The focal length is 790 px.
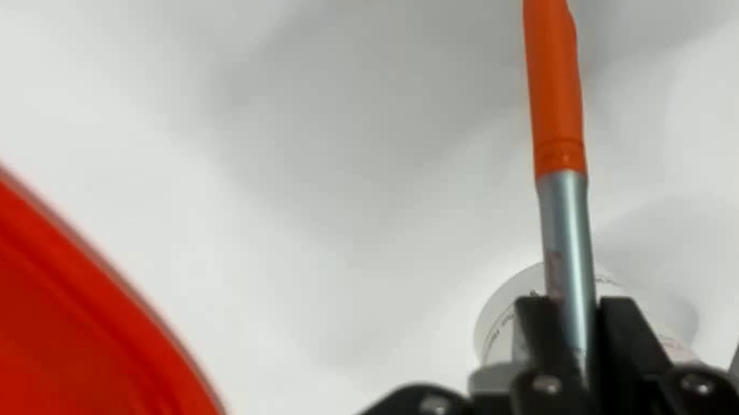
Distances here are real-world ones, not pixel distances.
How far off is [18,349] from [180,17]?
121 mm

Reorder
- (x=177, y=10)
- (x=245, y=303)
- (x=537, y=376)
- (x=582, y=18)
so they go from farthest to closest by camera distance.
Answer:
(x=245, y=303)
(x=582, y=18)
(x=177, y=10)
(x=537, y=376)

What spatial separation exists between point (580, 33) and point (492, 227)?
7.8 cm

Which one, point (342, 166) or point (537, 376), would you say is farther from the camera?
point (342, 166)

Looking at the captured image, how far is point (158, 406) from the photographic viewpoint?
0.988 feet

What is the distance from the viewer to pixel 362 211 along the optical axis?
11.26 inches

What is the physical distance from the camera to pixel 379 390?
330mm

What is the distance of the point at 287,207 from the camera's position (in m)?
0.28

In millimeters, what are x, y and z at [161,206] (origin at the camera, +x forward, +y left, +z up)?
(267, 67, 0)

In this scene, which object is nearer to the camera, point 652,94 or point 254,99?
point 254,99

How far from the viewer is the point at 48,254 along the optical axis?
10.26 inches

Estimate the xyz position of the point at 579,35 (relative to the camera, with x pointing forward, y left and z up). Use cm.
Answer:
(27.3, -7.2, 5.9)

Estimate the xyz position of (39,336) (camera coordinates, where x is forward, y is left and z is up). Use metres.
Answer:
(0.268, 0.108, -0.043)

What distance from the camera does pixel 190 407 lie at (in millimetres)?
304

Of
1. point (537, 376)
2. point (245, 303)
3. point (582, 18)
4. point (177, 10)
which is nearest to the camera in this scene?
point (537, 376)

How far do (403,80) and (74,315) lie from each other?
0.441 ft

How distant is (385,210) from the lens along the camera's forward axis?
28.8 cm

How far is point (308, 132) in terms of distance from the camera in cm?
26.7

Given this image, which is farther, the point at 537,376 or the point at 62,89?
the point at 62,89

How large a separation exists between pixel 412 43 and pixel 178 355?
139 mm

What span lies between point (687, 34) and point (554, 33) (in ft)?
0.41

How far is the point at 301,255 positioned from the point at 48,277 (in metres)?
0.08

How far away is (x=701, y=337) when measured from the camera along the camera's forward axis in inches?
14.15
